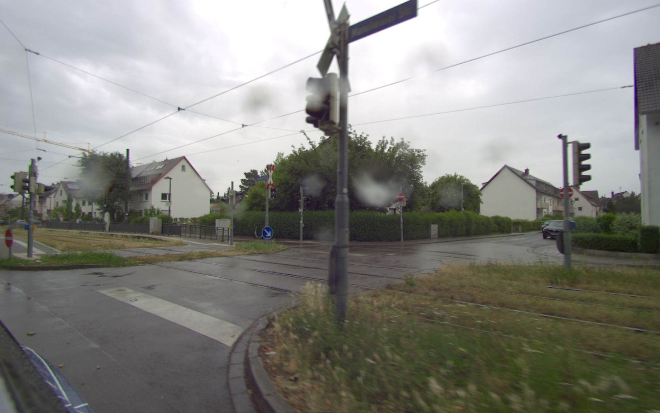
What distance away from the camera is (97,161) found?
53441 mm

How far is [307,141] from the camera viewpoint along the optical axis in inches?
980

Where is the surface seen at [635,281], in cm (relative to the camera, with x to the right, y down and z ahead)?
(703, 166, 776)

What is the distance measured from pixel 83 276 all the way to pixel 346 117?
7.71 m

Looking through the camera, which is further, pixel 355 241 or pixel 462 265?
pixel 355 241

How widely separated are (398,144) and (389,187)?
10.5ft

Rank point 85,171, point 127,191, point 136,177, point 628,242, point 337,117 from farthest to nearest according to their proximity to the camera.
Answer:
1. point 136,177
2. point 85,171
3. point 127,191
4. point 628,242
5. point 337,117

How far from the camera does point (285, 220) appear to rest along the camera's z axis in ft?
88.9

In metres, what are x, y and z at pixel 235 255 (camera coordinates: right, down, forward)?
(-3.67, 1.99, 14.07)

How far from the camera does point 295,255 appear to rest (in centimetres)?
1395

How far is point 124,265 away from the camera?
10905 mm

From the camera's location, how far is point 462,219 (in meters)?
30.2

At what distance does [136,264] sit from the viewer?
1084cm

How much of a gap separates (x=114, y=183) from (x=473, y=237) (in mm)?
51669

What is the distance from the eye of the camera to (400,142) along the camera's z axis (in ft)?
82.9

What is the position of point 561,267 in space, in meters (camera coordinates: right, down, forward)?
(6.02, 1.53, 8.73)

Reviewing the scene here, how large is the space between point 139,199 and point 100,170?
294 inches

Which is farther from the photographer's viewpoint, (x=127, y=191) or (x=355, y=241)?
(x=127, y=191)

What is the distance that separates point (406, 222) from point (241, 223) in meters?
15.1

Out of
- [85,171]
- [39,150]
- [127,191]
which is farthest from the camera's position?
[85,171]

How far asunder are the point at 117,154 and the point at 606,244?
64.1 m

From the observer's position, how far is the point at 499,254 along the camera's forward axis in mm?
9330

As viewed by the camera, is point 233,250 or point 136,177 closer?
point 233,250
